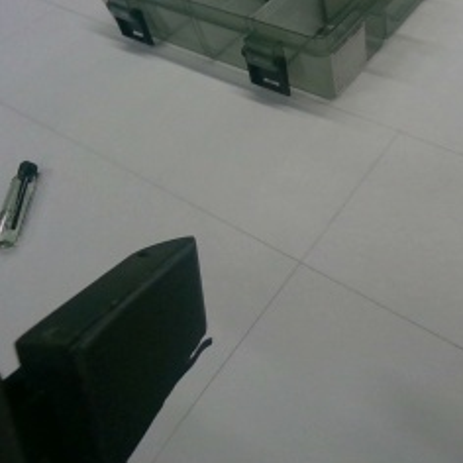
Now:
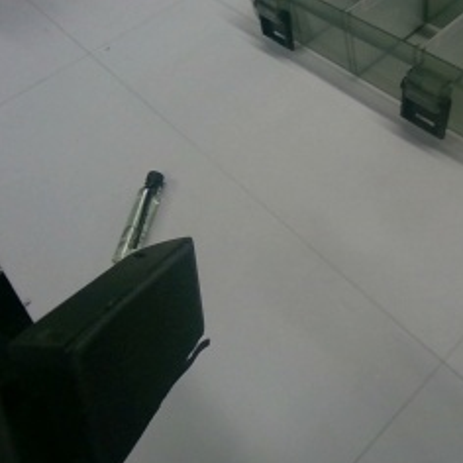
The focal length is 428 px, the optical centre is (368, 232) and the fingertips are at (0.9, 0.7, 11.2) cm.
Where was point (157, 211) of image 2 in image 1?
[34, 196]
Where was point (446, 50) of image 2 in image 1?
[278, 19]
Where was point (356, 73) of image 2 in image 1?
[212, 56]
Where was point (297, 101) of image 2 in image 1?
[161, 87]
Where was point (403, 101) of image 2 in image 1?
[249, 69]
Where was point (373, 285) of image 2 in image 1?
[239, 218]
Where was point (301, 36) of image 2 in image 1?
[158, 32]
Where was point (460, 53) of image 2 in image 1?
[294, 23]
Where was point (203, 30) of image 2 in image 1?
[64, 40]
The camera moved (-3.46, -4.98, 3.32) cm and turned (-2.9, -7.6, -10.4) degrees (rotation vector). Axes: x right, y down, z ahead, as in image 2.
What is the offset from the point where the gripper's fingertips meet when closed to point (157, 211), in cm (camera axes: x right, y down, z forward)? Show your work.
Same point in image 1: (34, 196)
Lens distortion: small
Without the rotation = (34, 196) rotated by (2.9, 7.6, 10.4) degrees = (127, 128)
Parallax in y = 128 - 211 = -83 px
Pixels from centre = 128 - 232 = -104 px
Depth = (focal length × move down - pixels from centre × move ahead) / parallax = (428 × (-4.98) - (-104) × 3.32) / (-83) = (-2131.44 - (-345.28)) / (-83) = -1786.16 / (-83) = 21.5 cm
Right of the camera = (x - centre x) × depth / focal length = (157 - 368) × 21.5 / 428 = -10.6 cm
Down from the camera = (y - centre y) × depth / focal length = (211 - 232) × 21.5 / 428 = -1.1 cm
From the fingertips = (right, down, depth) - fingertips = (-10.6, -1.1, 21.5) - (0.9, 0.7, 11.2) = (-11.5, -1.8, 10.3) cm
Between the fingers? no
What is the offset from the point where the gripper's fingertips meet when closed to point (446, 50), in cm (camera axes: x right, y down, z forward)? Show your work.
Same point in image 1: (278, 19)
Lens distortion: small
Without the rotation = (278, 19) rotated by (2.9, 7.6, 10.4) degrees = (376, -14)
Parallax in x = 376 - 446 = -70 px
Pixels from centre = 376 - 368 = 8 px
Depth = (focal length × move right - pixels from centre × move ahead) / parallax = (428 × (-3.46) - 8 × 3.32) / (-70) = (-1480.88 - 26.56) / (-70) = -1507.44 / (-70) = 21.5 cm
Right of the camera = (x - centre x) × depth / focal length = (446 - 368) × 21.5 / 428 = 3.9 cm
Down from the camera = (y - centre y) × depth / focal length = (50 - 232) × 21.5 / 428 = -9.1 cm
From the fingertips = (right, down, depth) - fingertips = (3.9, -9.1, 21.5) - (0.9, 0.7, 11.2) = (3.0, -9.8, 10.3) cm
Between the fingers? no
